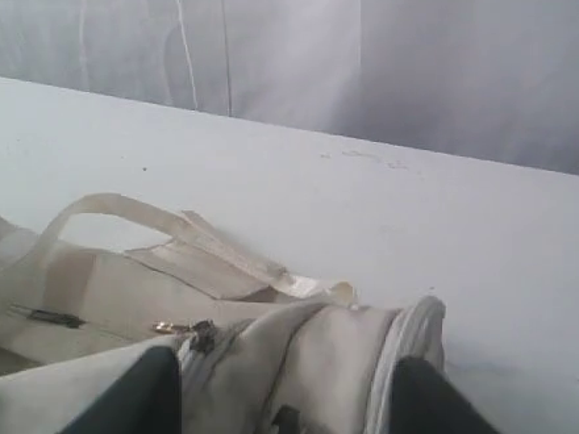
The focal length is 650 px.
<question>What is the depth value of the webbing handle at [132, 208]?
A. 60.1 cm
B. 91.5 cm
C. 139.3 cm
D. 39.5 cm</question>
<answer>A</answer>
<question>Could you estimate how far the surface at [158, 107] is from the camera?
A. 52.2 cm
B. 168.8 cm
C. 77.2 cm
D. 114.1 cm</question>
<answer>C</answer>
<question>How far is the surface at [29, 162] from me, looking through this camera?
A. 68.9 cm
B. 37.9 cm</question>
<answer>A</answer>
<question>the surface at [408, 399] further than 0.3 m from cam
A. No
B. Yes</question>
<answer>A</answer>
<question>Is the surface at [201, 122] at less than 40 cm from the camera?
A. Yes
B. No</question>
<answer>B</answer>
